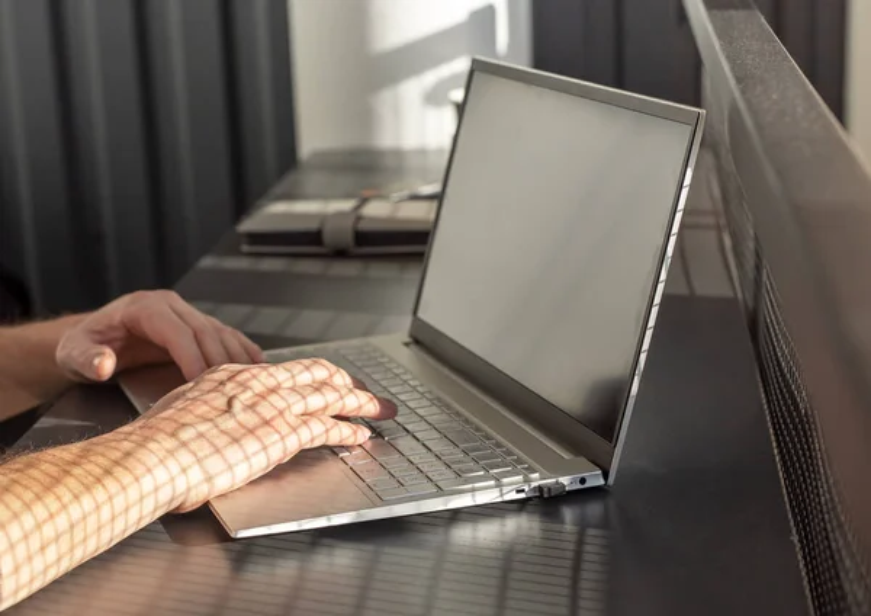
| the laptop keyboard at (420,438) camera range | 1.367 m |
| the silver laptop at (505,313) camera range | 1.452 m |
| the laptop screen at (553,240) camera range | 1.405 m |
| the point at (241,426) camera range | 1.311 m |
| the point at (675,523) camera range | 1.254 m |
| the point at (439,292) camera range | 1.559 m |
